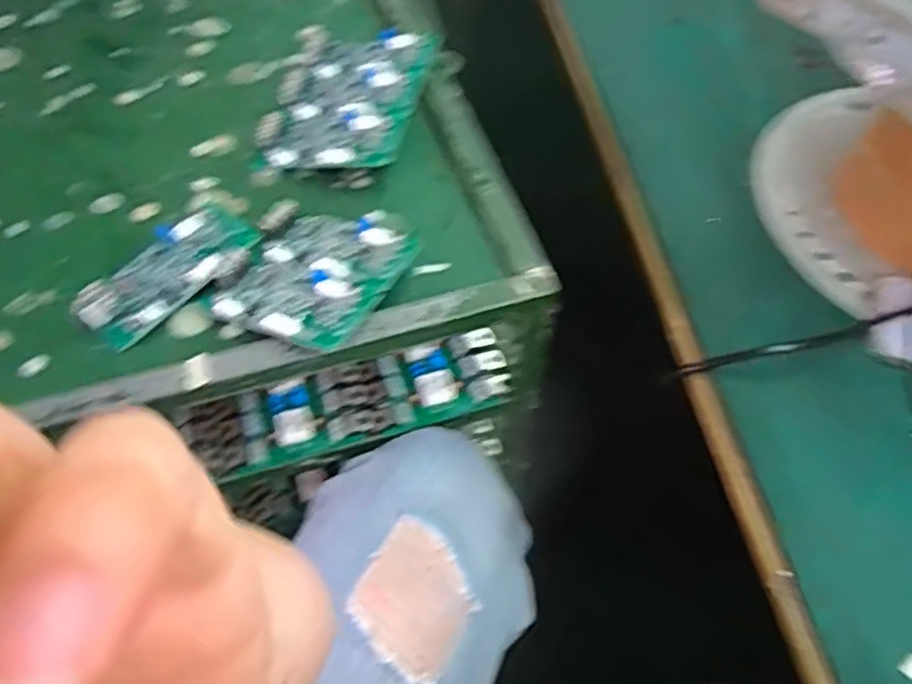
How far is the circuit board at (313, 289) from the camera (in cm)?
44.1
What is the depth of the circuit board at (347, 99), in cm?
53.9
